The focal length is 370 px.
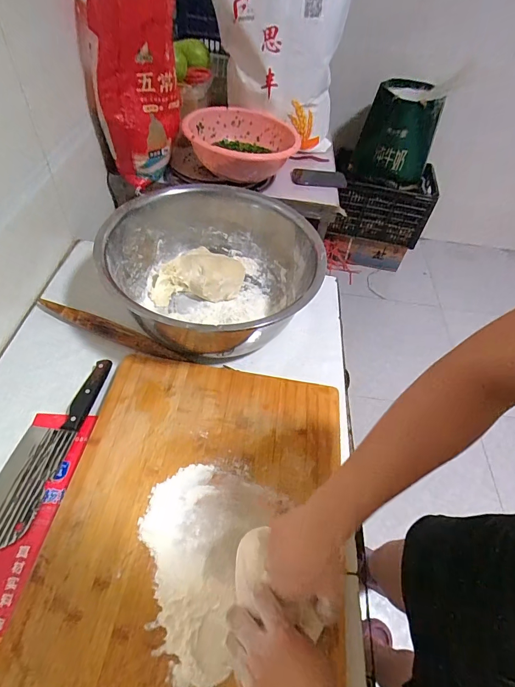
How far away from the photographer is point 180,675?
1.281 feet

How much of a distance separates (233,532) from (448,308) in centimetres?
186.5

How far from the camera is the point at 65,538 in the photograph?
17.90 inches

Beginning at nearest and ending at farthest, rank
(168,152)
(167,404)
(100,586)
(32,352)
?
(100,586)
(167,404)
(32,352)
(168,152)

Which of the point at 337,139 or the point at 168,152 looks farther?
the point at 337,139

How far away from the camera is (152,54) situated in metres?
0.80

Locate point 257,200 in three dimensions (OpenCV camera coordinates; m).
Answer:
(-0.001, -0.307, 0.794)

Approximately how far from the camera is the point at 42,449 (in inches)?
21.24

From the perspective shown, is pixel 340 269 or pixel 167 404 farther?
pixel 340 269

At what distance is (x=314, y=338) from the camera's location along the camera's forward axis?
0.74 metres

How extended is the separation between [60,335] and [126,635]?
0.47 metres

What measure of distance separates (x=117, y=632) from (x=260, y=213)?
74.9 centimetres

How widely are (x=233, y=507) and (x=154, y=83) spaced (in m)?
0.91

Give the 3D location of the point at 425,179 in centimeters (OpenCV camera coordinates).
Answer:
(79.9, -77.7, 175.7)

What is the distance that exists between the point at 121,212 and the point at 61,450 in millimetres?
419

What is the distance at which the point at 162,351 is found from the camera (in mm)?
657

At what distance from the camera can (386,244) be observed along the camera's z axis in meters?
1.97

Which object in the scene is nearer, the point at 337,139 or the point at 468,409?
the point at 468,409

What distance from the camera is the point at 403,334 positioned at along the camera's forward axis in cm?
173.0

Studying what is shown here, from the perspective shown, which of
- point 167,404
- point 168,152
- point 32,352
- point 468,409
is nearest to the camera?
point 468,409

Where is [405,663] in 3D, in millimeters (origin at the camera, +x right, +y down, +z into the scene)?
(316, 683, 792)

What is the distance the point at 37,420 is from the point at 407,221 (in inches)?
71.81

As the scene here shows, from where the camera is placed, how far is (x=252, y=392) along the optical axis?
617 mm
